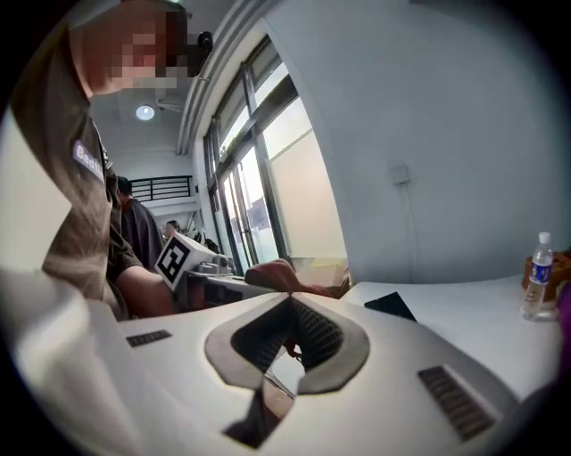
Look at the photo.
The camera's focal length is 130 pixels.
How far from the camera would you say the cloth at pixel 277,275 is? 15.6 cm
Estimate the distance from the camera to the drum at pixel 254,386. I can't tell, because I don't see any drum.
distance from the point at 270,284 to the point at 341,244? 107.6 cm
